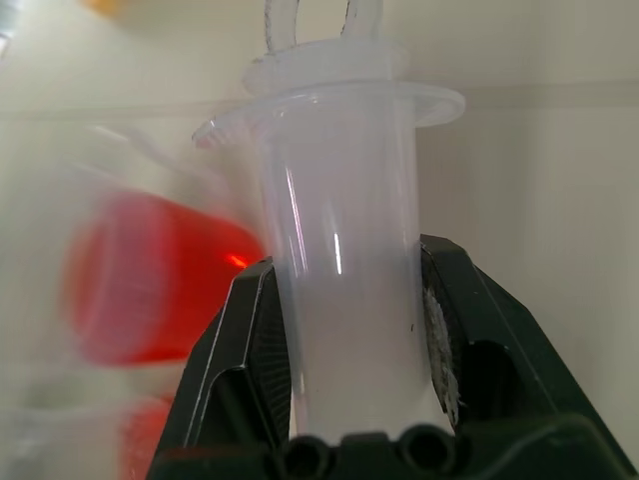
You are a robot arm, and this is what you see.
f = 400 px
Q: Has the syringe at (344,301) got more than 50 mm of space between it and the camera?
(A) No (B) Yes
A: B
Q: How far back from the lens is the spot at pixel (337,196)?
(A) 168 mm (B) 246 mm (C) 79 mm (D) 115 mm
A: C
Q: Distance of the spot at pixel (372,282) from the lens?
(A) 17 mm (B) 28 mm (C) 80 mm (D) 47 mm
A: C
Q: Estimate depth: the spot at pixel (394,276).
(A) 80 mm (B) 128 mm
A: A
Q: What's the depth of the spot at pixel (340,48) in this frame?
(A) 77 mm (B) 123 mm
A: A
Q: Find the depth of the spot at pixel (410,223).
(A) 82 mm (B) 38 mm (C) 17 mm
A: A
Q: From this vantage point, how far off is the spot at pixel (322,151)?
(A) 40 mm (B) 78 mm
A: B
